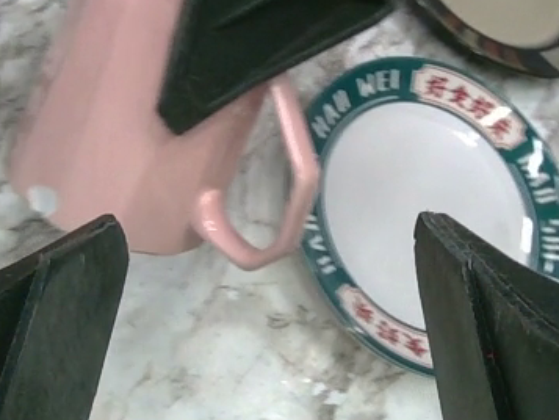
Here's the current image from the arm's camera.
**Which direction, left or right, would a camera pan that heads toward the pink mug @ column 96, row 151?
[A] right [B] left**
[B] left

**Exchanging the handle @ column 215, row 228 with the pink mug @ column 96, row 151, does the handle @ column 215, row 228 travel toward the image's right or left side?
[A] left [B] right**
[A] left

